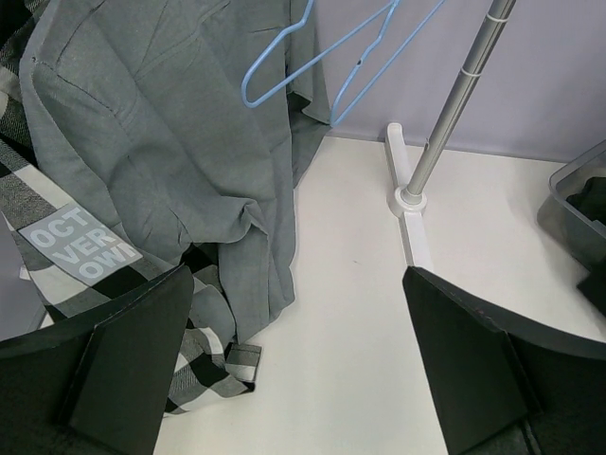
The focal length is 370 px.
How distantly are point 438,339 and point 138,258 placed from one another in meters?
0.26

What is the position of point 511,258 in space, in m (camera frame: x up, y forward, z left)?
(-0.044, 0.589, -0.333)

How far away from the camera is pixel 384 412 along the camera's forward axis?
439mm

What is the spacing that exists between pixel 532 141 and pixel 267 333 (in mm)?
646

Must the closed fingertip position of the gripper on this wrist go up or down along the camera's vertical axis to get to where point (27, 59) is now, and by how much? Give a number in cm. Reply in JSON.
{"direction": "up", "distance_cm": 11.6}

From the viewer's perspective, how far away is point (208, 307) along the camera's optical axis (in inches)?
15.55

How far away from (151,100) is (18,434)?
11.69 inches

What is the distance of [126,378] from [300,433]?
379 mm

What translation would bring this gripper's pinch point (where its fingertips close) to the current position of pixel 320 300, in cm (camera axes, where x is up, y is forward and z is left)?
(-7.8, 36.5, -2.4)

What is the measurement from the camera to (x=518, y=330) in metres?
0.08

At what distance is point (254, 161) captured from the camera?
0.44 meters

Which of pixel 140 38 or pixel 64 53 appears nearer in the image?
pixel 64 53

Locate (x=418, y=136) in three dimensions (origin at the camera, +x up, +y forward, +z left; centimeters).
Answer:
(19.0, 73.6, -22.7)

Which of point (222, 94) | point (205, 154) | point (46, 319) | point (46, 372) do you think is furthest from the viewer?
point (46, 319)

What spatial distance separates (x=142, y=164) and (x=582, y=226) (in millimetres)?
607

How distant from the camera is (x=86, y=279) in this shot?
30.0 cm

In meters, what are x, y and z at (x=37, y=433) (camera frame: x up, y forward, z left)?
(-0.037, 0.066, 0.048)

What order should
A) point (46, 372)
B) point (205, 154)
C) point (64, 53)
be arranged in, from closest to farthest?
point (46, 372), point (64, 53), point (205, 154)

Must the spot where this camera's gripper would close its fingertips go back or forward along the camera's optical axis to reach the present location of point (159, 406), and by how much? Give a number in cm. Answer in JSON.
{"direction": "back", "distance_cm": 3.3}

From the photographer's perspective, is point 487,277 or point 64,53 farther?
point 487,277

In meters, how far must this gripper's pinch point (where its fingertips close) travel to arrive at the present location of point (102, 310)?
0.07

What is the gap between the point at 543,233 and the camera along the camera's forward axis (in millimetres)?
626

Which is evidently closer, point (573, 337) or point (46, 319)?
point (573, 337)

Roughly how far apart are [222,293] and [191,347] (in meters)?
0.07

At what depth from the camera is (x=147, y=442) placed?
107 millimetres

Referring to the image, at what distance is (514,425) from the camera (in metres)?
0.07

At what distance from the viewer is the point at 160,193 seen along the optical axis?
0.33 metres
